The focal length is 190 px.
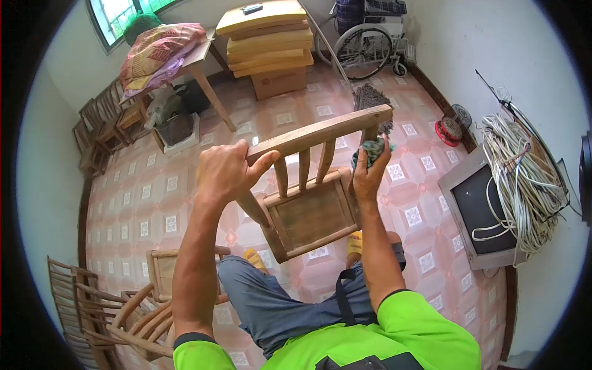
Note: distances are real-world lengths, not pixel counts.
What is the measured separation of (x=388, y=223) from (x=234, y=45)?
1.355m

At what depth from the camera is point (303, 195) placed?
2.284ft

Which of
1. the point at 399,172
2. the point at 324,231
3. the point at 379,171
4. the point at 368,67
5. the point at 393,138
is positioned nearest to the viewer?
the point at 379,171

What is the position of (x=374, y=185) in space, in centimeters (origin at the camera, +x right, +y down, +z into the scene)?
(15.9, 1.3, 42.5)

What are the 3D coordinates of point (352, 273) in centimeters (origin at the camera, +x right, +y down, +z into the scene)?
(13.8, 27.8, 50.6)

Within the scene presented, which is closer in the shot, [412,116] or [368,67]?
[412,116]

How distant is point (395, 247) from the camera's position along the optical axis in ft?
1.613

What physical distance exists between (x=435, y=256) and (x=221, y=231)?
4.335 ft

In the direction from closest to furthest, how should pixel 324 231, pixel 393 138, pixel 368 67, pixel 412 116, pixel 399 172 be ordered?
pixel 324 231 < pixel 399 172 < pixel 393 138 < pixel 412 116 < pixel 368 67

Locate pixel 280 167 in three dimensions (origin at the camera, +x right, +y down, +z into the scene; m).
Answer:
(-0.056, -0.025, 0.405)

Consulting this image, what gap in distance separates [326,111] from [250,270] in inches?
45.55

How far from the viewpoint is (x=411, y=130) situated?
4.291 ft

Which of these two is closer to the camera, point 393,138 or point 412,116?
point 393,138

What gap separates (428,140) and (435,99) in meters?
0.622

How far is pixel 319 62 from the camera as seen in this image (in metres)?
1.516

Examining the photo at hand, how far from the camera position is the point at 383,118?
36.4cm

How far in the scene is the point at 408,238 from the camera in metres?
0.988

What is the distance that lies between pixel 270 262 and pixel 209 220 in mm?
801

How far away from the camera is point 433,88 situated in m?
1.503

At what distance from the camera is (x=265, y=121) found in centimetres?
129.8

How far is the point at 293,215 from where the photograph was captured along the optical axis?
27.33 inches

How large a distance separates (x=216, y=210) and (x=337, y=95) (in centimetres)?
146.7
